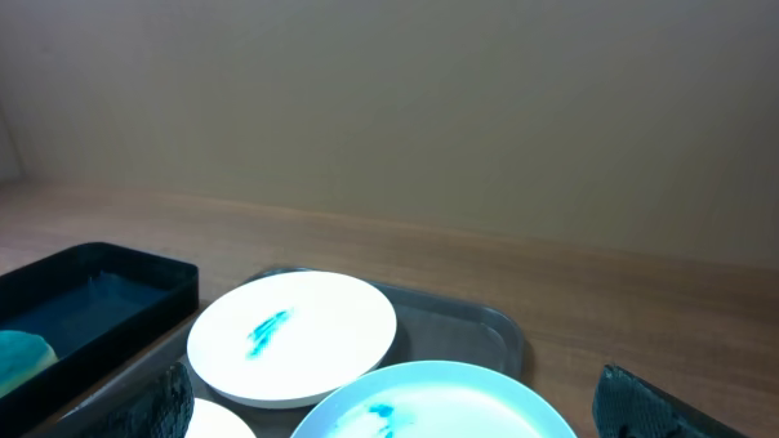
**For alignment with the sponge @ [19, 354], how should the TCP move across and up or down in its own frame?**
The sideways and vertical offset from the gripper's axis to the sponge @ [19, 354] is 12 inches left and 6 inches down.

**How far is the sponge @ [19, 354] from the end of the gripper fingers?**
Measured from the fingertips, the sponge @ [19, 354] is 15 inches away.

